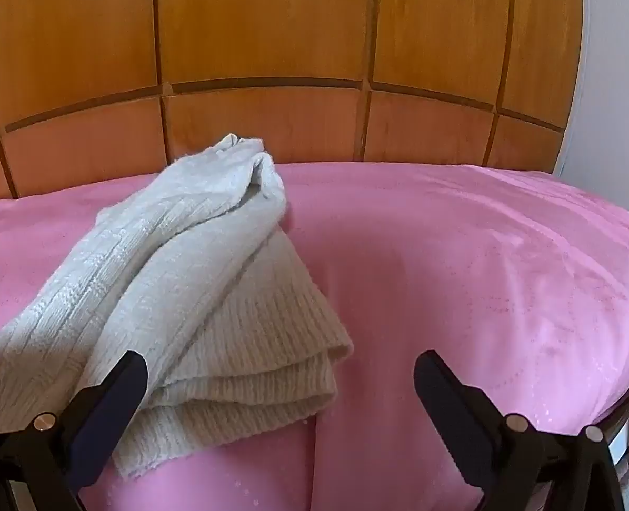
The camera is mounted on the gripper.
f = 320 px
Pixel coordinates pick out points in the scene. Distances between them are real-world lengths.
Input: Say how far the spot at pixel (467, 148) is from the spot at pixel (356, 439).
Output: Somewhere around 0.731 m.
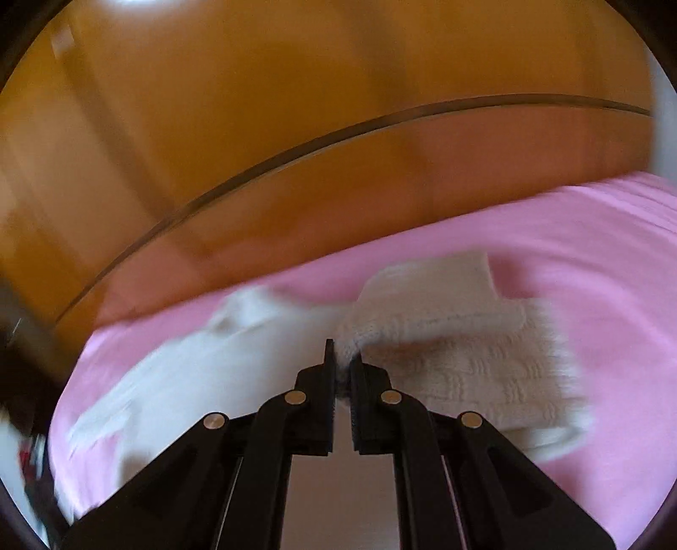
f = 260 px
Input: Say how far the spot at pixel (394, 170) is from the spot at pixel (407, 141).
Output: Somewhere around 0.044 m.
